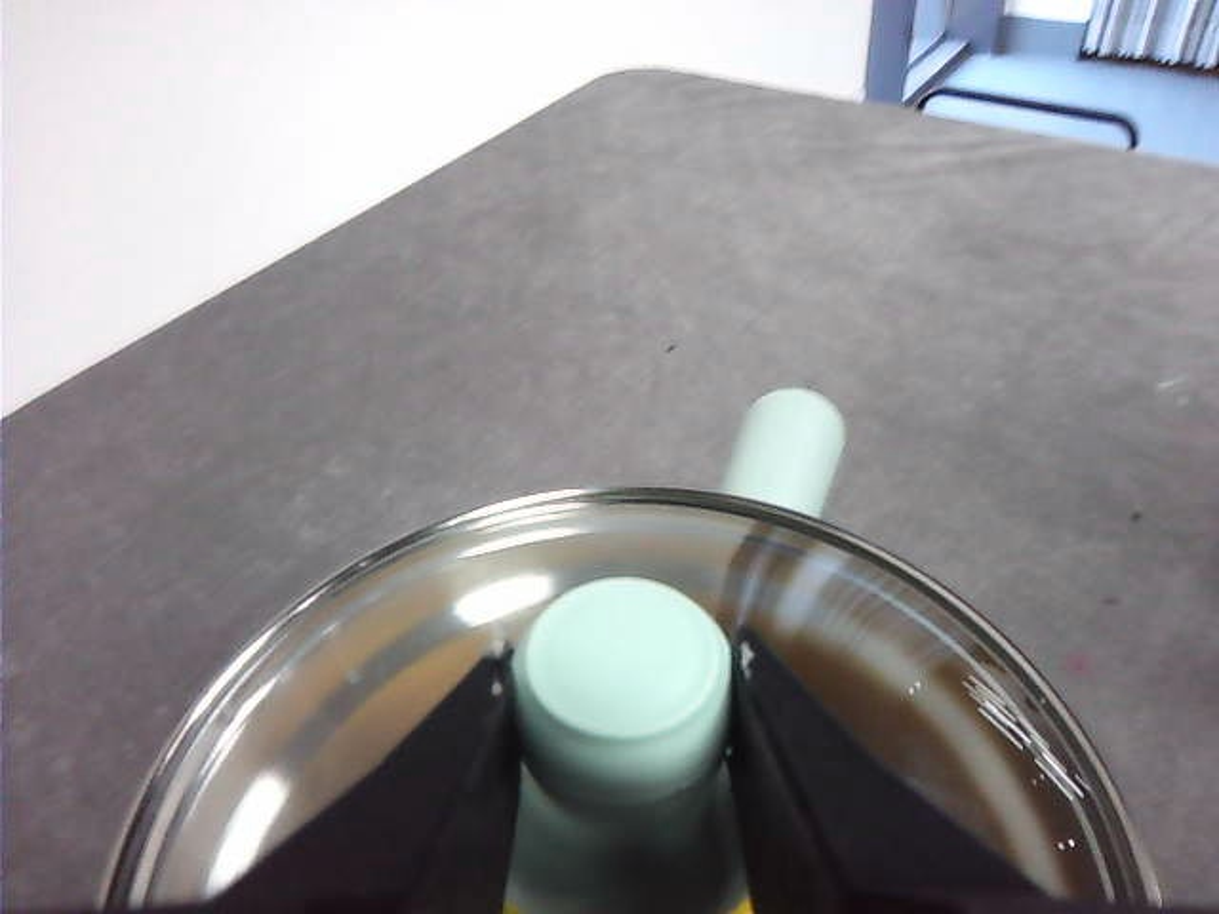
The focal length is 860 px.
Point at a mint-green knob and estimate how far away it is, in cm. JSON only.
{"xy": [619, 671], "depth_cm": 11.1}
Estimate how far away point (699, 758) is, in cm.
10.8
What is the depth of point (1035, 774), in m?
0.154
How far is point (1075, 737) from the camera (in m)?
0.154
